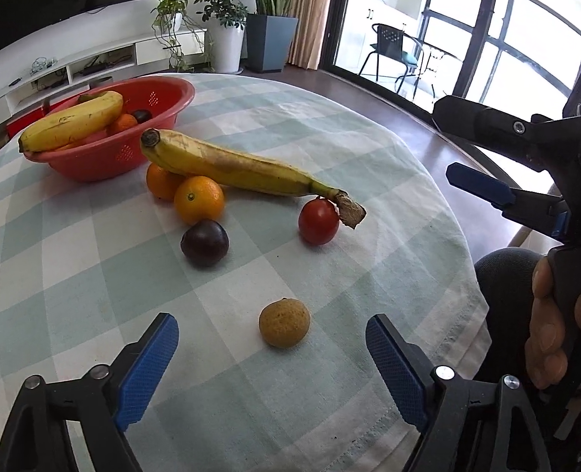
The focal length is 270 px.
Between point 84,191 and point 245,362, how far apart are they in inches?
8.30

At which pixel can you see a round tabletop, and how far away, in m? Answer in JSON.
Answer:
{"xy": [321, 102], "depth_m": 0.389}

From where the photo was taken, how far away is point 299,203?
0.219m

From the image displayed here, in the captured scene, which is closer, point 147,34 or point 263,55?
point 147,34

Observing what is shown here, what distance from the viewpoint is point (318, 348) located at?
141 millimetres

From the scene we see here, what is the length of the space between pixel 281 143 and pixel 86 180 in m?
0.207

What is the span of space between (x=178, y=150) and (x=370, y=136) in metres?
0.256

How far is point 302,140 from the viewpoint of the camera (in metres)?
0.288

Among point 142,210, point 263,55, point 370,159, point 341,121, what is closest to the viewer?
point 142,210

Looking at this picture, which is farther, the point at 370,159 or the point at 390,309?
the point at 370,159

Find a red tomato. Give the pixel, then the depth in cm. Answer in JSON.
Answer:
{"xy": [318, 222], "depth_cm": 17.9}

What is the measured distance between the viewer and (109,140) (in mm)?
155

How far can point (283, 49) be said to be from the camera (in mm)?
1859

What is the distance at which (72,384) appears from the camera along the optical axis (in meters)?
0.049

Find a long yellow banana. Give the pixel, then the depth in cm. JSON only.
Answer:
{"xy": [236, 168], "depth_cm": 19.6}

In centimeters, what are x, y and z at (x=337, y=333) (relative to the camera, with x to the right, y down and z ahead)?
(2.8, 5.7, 14.8)

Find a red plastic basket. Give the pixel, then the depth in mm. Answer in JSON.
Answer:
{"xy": [115, 154], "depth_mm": 181}

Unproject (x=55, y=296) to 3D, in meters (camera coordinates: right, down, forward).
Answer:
(-0.161, 0.041, 0.126)

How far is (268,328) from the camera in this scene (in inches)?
5.20

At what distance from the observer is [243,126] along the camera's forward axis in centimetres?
29.6

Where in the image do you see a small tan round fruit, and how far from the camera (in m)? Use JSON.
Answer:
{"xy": [284, 322], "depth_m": 0.132}

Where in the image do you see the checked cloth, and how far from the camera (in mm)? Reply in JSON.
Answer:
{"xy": [64, 271], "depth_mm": 140}

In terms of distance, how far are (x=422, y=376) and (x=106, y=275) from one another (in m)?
0.185
